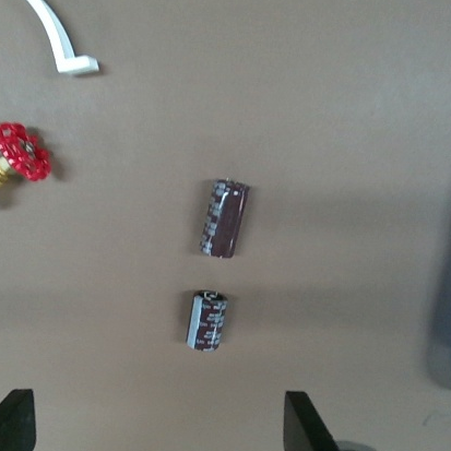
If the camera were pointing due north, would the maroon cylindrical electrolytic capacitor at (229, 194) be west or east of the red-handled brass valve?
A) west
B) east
B
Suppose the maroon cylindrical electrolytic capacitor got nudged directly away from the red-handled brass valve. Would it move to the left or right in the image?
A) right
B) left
A
